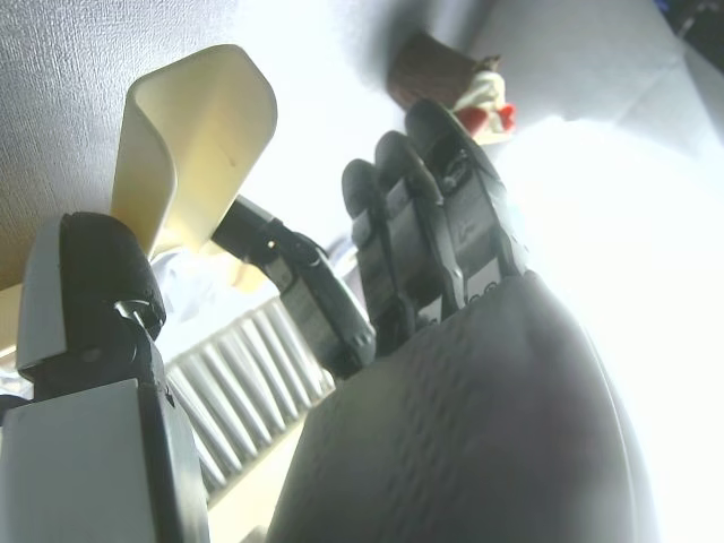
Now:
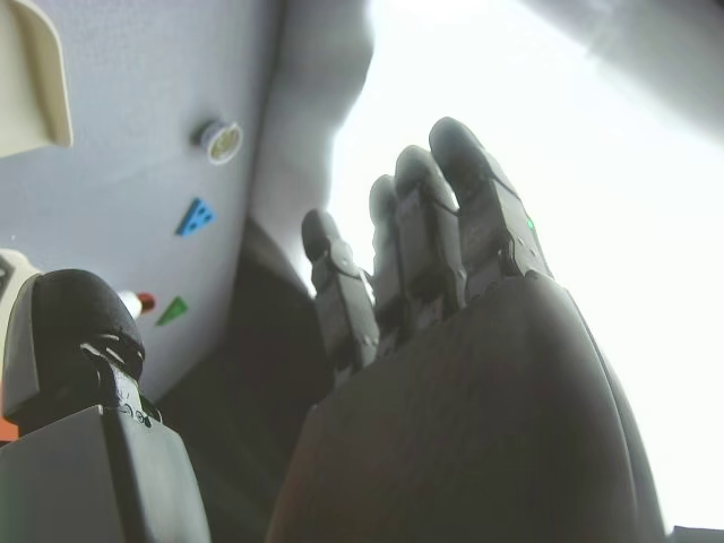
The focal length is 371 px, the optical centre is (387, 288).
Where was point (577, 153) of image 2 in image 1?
[709, 308]
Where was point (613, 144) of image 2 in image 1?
out of view
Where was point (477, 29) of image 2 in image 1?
[617, 195]
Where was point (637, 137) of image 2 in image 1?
out of view
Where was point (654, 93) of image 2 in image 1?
out of view
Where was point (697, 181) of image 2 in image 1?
out of view
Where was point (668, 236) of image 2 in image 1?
out of view
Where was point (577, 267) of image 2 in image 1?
[695, 406]
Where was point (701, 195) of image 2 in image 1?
out of view
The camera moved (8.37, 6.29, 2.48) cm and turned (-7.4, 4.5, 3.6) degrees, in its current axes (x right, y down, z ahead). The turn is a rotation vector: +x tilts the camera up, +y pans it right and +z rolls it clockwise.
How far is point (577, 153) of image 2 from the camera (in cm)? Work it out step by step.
Match in image 1: (709, 308)
Lens distortion: small
Without the rotation = (709, 308) rotated by (7.4, -4.5, -3.6) degrees = (662, 242)
Parallax in y = 242 - 153 = 89 px
Pixels from centre = 242 - 288 = -46 px
Depth = (focal length * move down - pixels from centre * move ahead) / parallax = (371 * 6.29 - (-46) * 2.48) / 89 = (2333.59 - (-114.08)) / 89 = 2447.67 / 89 = 27.5 cm
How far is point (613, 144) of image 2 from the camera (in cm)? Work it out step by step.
Match in image 1: out of view, so can't triangulate
Depth by eye ≈ 25.8 cm
